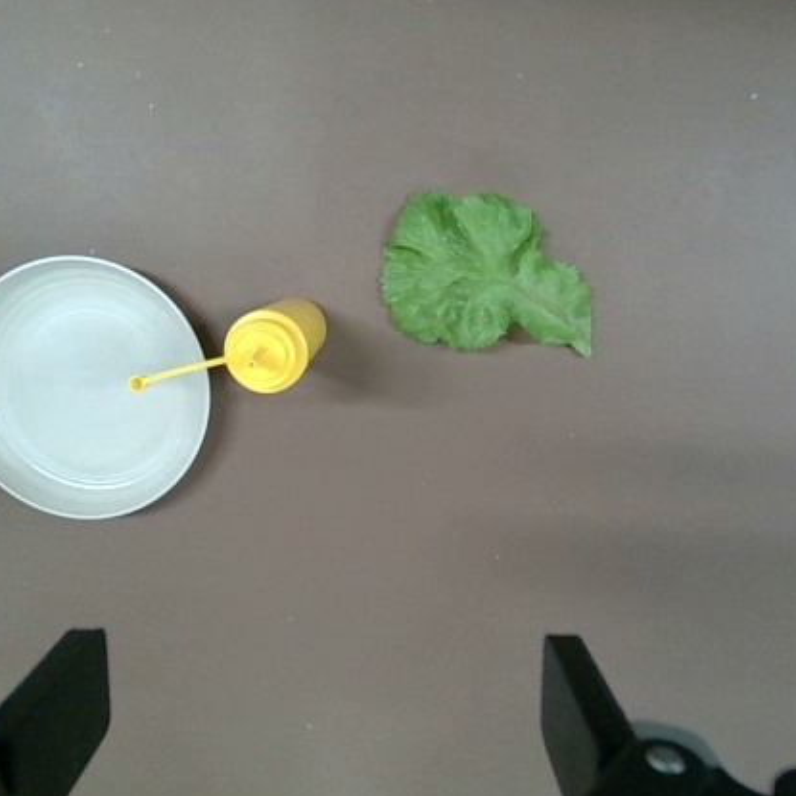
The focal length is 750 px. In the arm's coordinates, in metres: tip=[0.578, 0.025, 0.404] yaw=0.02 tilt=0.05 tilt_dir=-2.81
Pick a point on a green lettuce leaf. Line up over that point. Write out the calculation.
Green lettuce leaf: at (467, 271)
Where the gripper would land: (385, 390)
Error right in the image ≈ 0.060 m
Error up in the image ≈ 0.089 m
Image right, in the arm's axes = (cos(yaw), sin(yaw)) = (cos(0.02), sin(0.02)) = (1.000, 0.020)
Image up, in the arm's axes = (-sin(yaw), cos(yaw)) = (-0.020, 1.000)
Move = error right * image right + error up * image up = 0.060 * (1.000, 0.020) + 0.089 * (-0.020, 1.000) = (0.058, 0.090) m
Goal = tip + move = (0.578, 0.025) + (0.058, 0.090) = (0.636, 0.115) m
Distance to move = sqrt(0.058^2 + 0.090^2) = 0.107 m
Lined up already (within 0.02 m)? 0.107 >= 0.02, so no
